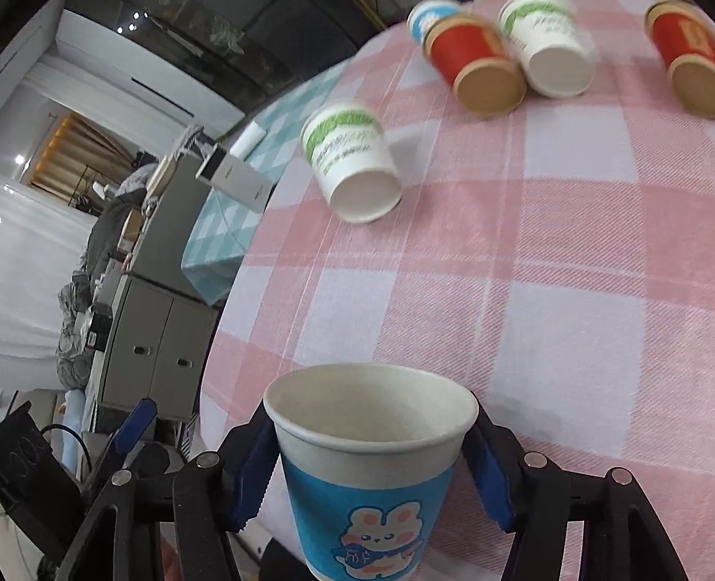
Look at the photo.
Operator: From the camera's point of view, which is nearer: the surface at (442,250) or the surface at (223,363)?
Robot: The surface at (442,250)
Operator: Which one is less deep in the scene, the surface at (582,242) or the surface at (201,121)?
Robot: The surface at (582,242)
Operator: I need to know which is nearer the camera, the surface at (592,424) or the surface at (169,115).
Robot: The surface at (592,424)
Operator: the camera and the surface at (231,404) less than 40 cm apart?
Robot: Yes
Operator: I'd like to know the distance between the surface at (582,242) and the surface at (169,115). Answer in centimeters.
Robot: 342.3 cm
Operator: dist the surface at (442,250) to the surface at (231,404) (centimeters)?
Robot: 23.4 cm
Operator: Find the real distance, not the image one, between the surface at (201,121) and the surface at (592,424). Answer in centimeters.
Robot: 329.7 cm
